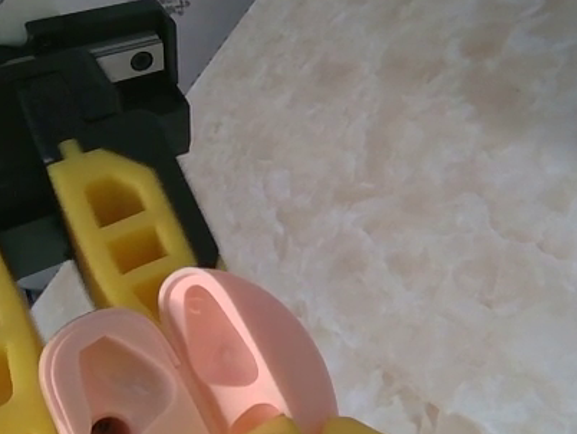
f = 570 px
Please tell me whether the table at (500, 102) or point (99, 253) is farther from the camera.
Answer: the table at (500, 102)
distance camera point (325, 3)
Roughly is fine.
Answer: 578 millimeters
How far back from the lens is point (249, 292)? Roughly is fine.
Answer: 95 millimeters
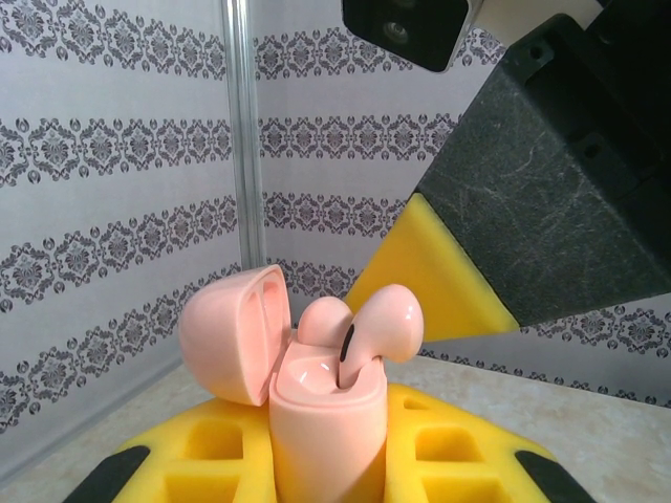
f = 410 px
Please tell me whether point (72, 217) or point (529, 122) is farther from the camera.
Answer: point (72, 217)
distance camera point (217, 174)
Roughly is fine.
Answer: 733 millimeters
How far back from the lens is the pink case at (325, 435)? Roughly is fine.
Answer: 62 millimeters
